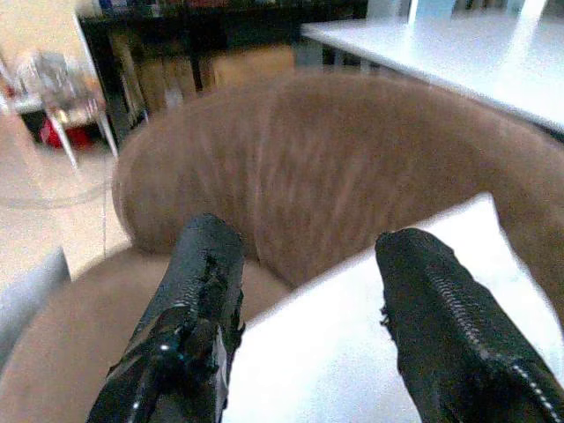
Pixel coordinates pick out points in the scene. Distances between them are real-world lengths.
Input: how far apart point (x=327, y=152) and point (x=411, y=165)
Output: 14.5 centimeters
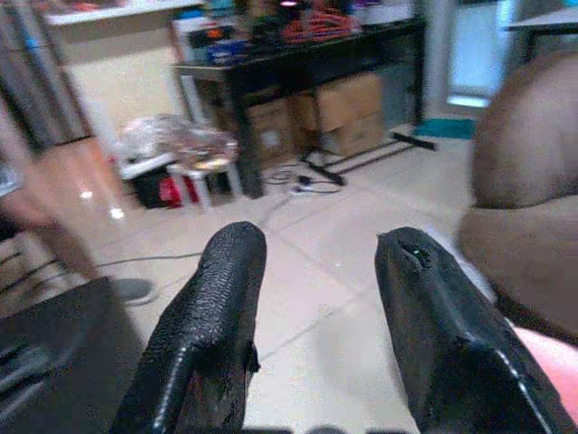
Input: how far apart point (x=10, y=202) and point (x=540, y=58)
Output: 152.0 centimeters
